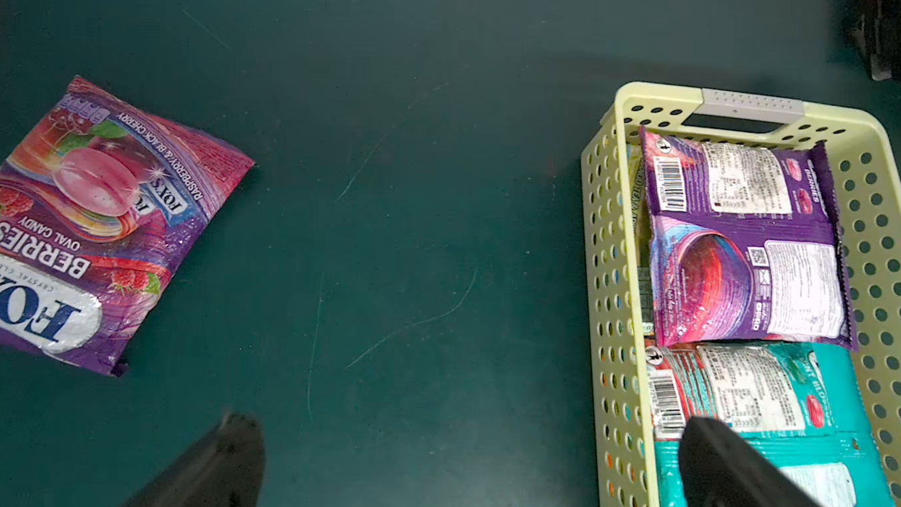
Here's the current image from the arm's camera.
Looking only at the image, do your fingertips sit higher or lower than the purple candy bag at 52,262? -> Lower
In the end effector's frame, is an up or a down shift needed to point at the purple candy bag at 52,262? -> Down
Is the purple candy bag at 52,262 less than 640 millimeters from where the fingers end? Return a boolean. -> True
